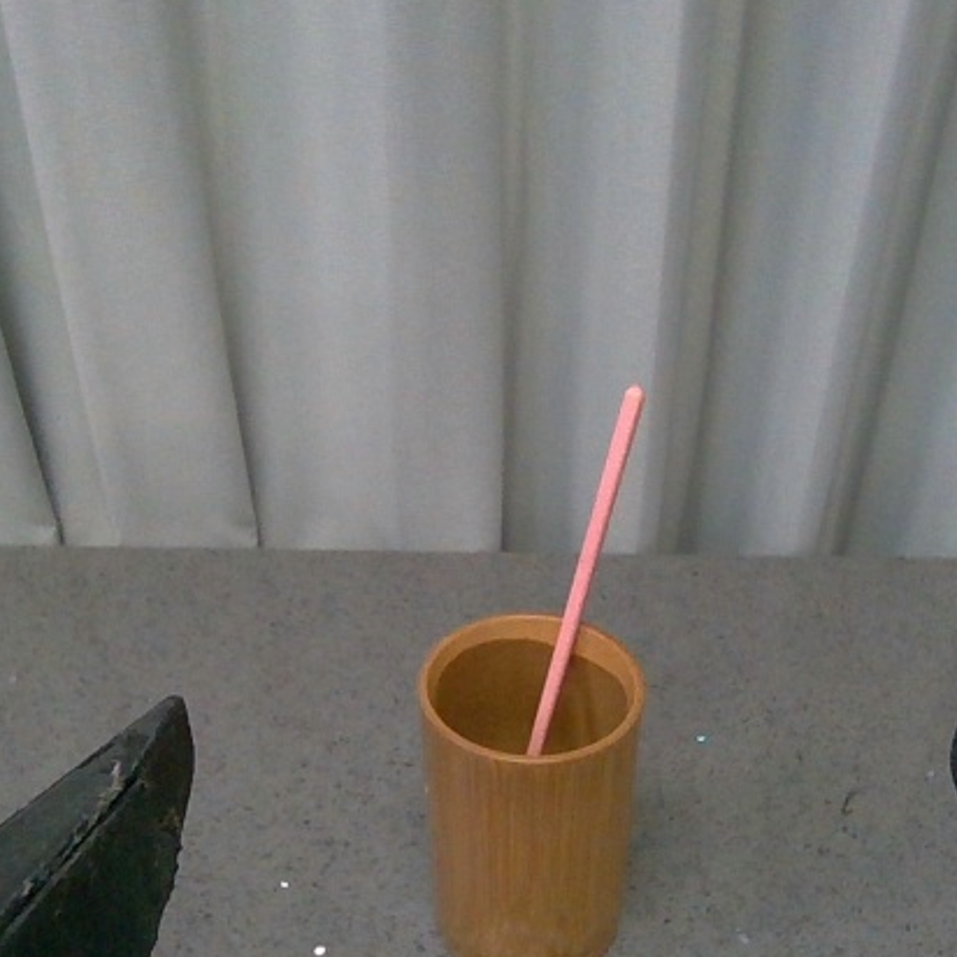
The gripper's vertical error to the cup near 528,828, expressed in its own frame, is 0.186 m down.
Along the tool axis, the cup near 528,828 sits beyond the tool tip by 0.149 m.
